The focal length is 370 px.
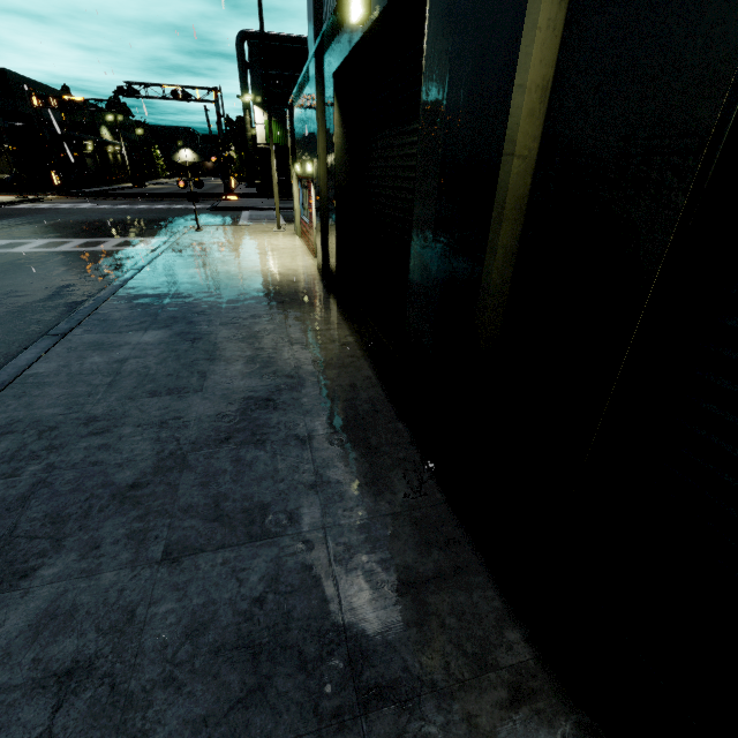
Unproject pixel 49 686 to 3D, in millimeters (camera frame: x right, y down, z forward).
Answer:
(-1822, 1809, 2102)

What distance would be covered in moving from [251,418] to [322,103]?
25.6 ft

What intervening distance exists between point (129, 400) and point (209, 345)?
1.77 metres

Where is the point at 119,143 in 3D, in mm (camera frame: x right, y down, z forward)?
(-41545, -37515, 61406)

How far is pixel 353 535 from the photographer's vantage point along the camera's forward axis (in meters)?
3.02

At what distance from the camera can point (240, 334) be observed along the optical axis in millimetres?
6648

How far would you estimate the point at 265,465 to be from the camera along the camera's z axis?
3723 millimetres

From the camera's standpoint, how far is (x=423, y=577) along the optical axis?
8.94 feet

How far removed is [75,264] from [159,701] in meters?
14.3

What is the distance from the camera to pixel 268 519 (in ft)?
10.3

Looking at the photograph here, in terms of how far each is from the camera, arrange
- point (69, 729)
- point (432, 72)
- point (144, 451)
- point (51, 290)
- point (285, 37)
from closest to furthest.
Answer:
point (69, 729) < point (432, 72) < point (144, 451) < point (51, 290) < point (285, 37)

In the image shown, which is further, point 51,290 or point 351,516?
point 51,290

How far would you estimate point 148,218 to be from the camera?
2372 centimetres

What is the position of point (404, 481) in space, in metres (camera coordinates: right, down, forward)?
(0.34, 1.09, 3.57)

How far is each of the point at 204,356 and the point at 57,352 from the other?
2354mm

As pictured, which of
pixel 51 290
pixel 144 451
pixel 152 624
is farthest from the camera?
pixel 51 290

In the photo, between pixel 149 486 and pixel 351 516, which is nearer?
pixel 351 516

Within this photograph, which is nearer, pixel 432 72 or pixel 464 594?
pixel 464 594

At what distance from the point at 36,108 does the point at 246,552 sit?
54702 mm

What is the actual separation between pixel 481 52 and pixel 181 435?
4.31 m

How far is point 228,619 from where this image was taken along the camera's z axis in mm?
2436

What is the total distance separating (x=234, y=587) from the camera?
2.62 m

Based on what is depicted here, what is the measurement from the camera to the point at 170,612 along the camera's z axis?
97.0 inches
